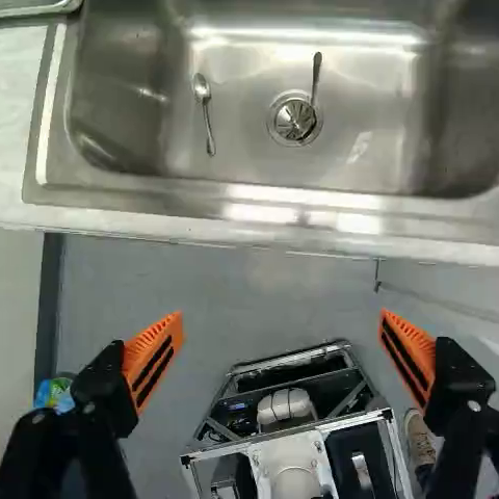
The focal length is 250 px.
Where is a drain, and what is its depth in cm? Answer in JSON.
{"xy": [293, 124], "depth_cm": 48.2}
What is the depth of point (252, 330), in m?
1.121
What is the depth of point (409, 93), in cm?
45.7
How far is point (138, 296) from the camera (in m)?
1.135
